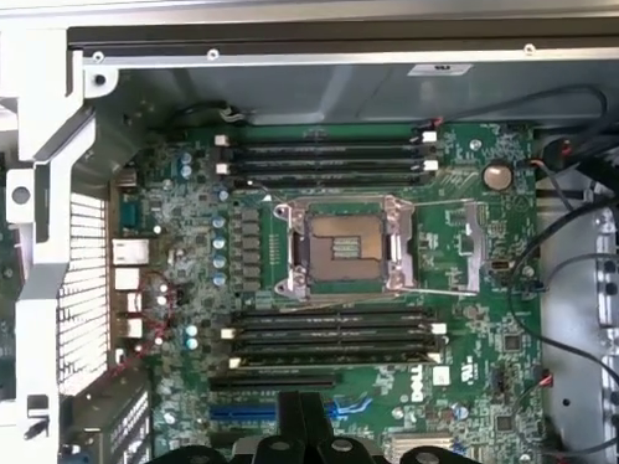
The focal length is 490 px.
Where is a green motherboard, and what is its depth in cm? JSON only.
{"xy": [329, 259], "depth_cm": 35.4}
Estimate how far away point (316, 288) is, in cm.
35.4
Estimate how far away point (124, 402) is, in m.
0.29
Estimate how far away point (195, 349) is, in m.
0.35
